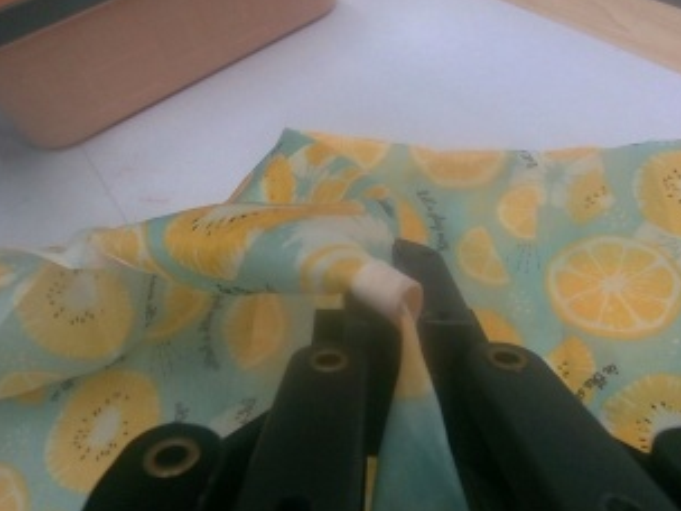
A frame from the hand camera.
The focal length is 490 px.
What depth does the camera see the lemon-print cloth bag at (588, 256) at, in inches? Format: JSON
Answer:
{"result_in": 8}
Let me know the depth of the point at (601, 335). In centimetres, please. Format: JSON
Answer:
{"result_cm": 18}
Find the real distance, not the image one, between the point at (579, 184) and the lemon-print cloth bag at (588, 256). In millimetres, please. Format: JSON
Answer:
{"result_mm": 40}
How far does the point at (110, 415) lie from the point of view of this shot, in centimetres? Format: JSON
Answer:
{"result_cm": 19}
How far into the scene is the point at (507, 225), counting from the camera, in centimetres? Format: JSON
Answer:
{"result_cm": 22}
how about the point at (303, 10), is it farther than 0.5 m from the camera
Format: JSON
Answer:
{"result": false}
